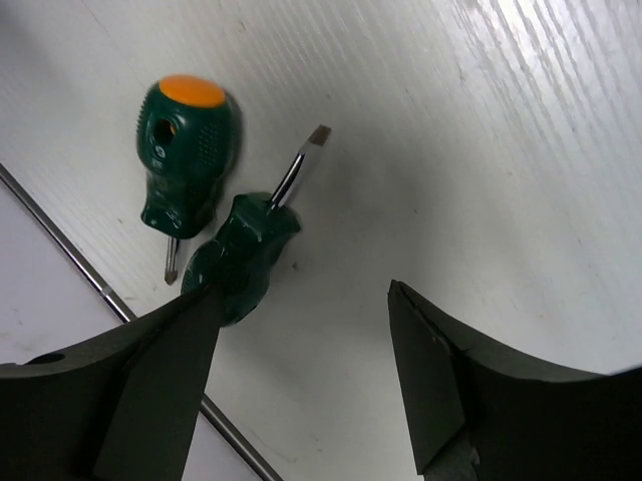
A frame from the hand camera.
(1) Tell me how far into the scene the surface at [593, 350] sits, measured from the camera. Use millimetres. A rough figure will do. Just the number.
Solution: 165
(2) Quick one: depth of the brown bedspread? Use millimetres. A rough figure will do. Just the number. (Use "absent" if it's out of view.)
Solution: absent
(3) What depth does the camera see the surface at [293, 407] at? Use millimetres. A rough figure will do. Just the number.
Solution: 221
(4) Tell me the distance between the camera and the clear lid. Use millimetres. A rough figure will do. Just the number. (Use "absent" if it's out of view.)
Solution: absent
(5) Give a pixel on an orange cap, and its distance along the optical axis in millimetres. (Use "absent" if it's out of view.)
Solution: [193, 91], 130 mm
